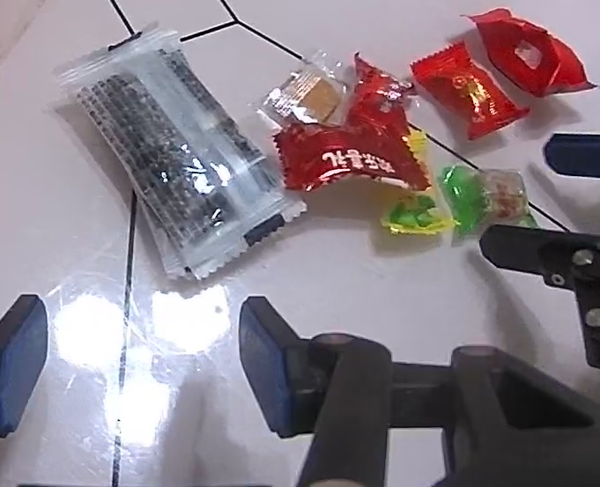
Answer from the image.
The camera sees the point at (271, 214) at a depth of 21.4 centimeters.
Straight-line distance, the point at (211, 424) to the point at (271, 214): 7.1 centimeters.
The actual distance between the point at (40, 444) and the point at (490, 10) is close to 29.1 centimeters.
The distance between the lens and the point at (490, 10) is 32.3 centimeters.
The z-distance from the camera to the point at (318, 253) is 23.9 centimeters.
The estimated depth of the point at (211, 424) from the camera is 20.5 centimeters.
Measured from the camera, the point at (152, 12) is 25.6 centimeters away.
